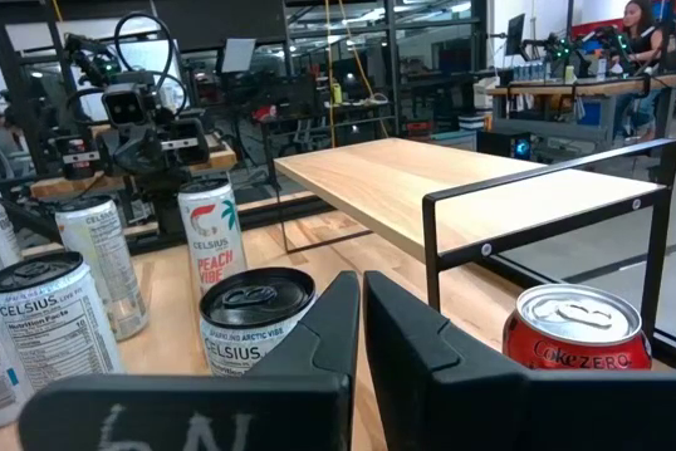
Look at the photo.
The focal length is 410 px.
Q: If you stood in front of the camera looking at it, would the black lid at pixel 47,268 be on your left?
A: No
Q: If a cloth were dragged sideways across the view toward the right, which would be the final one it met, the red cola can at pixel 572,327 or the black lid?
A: The red cola can
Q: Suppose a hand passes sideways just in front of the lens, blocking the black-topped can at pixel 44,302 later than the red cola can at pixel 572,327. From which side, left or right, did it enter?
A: Right
